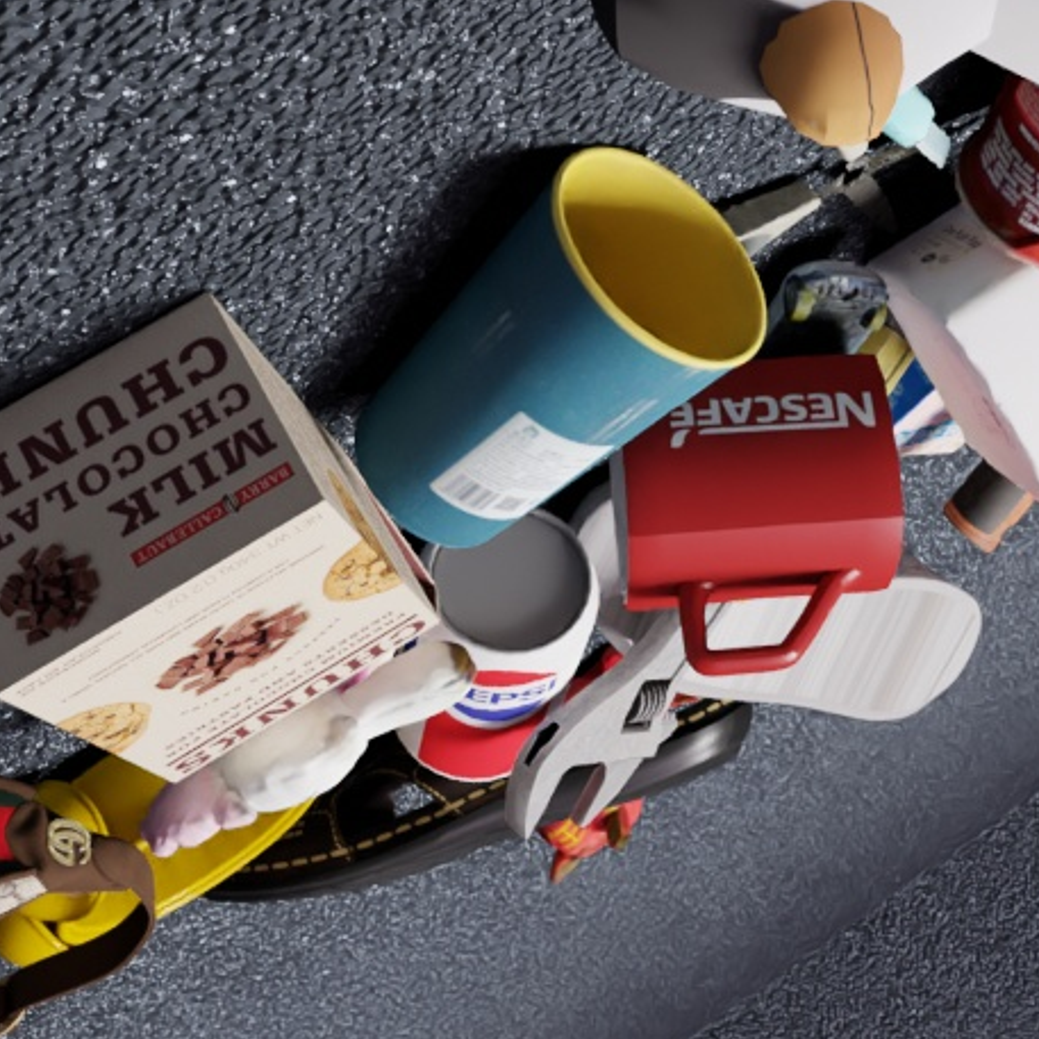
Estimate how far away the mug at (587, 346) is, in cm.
63.2
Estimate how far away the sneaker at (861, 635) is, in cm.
92.6
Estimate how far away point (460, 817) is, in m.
0.900
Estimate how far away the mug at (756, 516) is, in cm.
75.0
